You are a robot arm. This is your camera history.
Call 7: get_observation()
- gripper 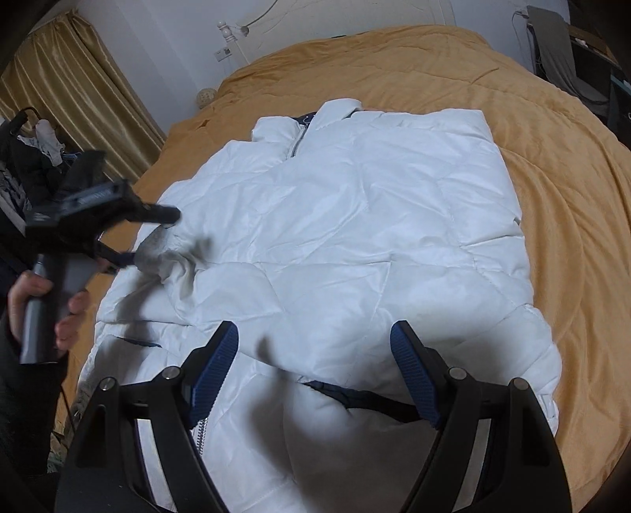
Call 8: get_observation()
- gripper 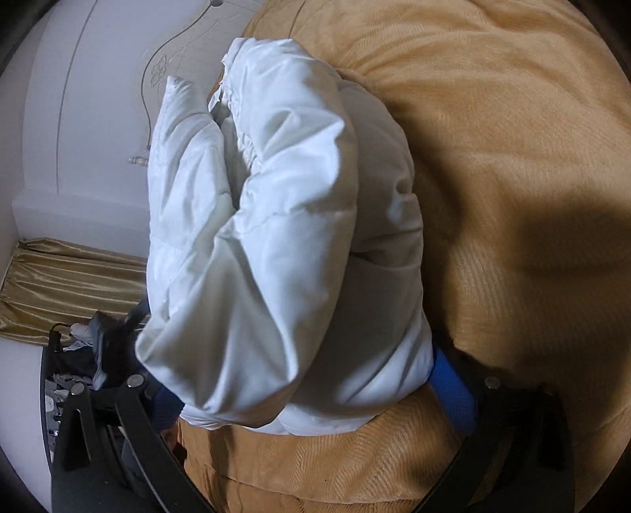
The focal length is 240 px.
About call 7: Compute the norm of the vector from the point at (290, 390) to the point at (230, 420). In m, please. Approx. 0.055 meters
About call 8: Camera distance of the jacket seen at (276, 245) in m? Approx. 0.063 meters
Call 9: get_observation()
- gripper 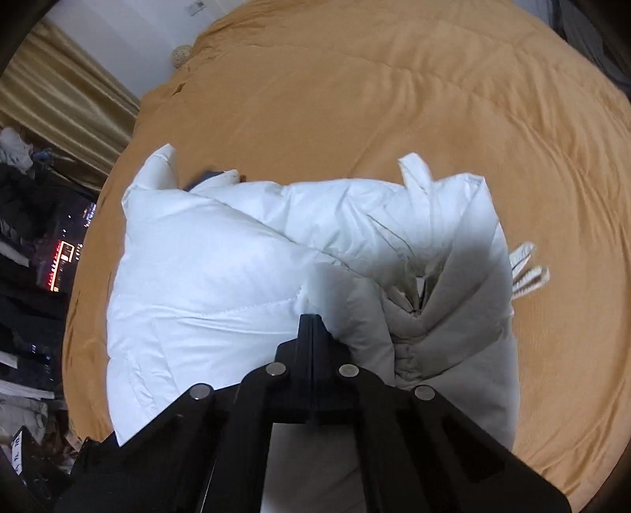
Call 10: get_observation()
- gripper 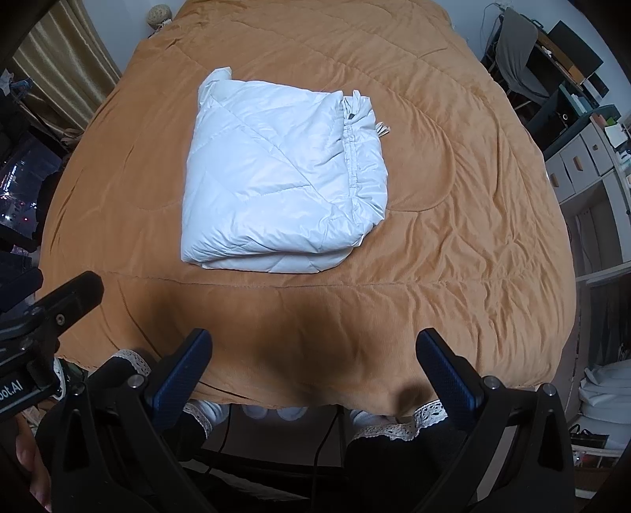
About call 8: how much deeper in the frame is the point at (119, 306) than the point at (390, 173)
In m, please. Approx. 1.406 meters
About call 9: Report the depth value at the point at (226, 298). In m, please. Approx. 0.133 meters
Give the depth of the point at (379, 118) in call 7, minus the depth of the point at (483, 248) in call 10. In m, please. -0.062 meters
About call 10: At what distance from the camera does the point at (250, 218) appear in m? Approx. 0.278 meters
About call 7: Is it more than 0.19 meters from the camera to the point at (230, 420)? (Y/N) N
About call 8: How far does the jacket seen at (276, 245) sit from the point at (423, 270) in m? Approx. 0.085 meters
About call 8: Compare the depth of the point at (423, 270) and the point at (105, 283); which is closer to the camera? The point at (423, 270)
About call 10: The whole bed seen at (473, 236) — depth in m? Approx. 0.373 meters
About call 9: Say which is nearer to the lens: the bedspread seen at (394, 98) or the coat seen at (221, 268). The coat
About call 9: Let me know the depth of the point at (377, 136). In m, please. Approx. 0.216 meters
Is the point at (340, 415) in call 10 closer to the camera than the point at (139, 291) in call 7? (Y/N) N
